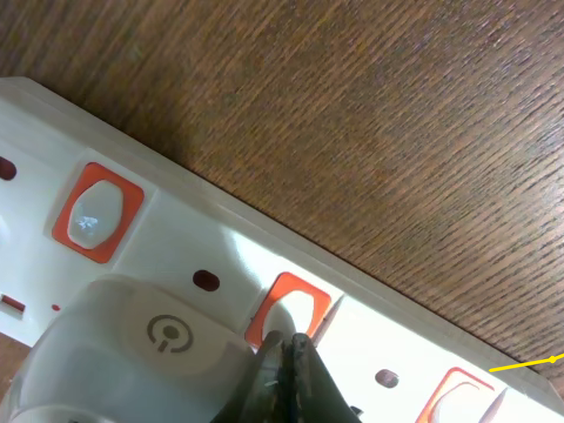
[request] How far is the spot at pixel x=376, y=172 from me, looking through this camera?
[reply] 10.4 centimeters
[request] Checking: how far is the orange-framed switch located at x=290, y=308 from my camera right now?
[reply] 9.7 centimeters
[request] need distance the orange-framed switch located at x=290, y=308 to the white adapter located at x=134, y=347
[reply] 3.9 centimeters
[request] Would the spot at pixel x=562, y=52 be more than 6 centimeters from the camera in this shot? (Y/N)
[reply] Y
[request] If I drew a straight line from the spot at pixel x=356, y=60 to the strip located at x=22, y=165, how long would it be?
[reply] 8.4 centimeters
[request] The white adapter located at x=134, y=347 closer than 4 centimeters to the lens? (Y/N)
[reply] N
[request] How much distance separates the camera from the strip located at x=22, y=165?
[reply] 9.1 centimeters
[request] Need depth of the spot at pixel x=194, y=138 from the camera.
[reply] 10.8 centimeters
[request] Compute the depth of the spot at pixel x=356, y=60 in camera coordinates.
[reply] 9.4 centimeters
